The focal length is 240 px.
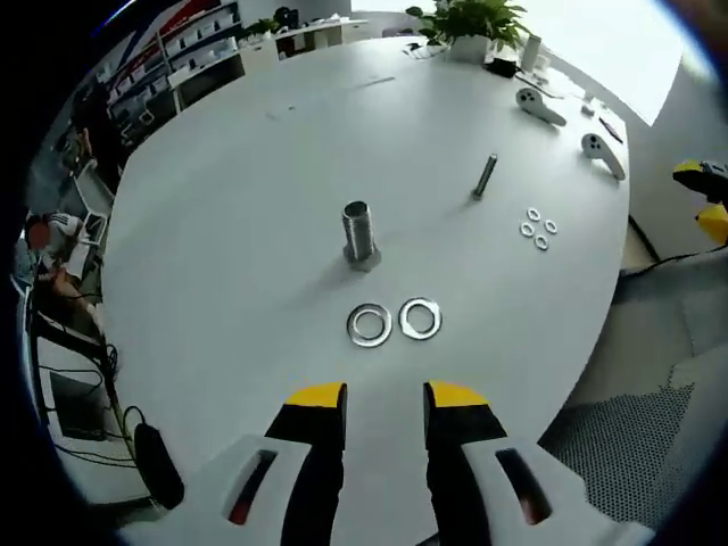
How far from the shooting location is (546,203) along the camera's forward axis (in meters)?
0.245

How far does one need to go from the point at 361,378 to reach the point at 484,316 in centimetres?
11.1

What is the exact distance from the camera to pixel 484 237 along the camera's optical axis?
0.220 metres

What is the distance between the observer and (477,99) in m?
0.369

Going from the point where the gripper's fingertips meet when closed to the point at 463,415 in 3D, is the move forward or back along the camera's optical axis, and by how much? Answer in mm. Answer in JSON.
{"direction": "back", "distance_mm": 53}

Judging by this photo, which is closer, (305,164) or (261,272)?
(261,272)

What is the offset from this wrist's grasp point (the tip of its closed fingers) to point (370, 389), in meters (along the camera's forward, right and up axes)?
(0.040, -0.006, -0.032)

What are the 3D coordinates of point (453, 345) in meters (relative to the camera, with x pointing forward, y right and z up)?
(0.178, 0.056, -0.053)

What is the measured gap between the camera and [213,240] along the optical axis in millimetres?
219

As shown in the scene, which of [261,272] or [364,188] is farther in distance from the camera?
[364,188]

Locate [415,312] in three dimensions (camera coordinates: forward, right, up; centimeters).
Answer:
(18.9, 2.7, -2.8)

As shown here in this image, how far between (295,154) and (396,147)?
133mm

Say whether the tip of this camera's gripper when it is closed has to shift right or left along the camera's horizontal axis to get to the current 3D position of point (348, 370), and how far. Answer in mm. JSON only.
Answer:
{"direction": "left", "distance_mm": 22}

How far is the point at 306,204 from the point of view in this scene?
236 mm

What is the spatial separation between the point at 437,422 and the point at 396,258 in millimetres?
155

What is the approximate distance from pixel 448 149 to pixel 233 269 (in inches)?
11.52

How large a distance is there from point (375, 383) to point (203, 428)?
17.0 cm

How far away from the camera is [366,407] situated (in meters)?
0.158

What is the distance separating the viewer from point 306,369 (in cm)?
17.0

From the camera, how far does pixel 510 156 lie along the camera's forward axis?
281 mm

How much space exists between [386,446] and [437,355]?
81 millimetres

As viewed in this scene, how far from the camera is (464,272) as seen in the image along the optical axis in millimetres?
203

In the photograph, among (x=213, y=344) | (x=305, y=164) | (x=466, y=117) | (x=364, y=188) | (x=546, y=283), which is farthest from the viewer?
(x=466, y=117)

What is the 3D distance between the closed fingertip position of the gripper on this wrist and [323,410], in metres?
0.050

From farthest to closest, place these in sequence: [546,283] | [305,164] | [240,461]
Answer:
[305,164] → [546,283] → [240,461]

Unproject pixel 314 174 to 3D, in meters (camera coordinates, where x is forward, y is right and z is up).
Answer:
(0.255, -0.078, 0.120)

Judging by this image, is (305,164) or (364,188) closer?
(364,188)
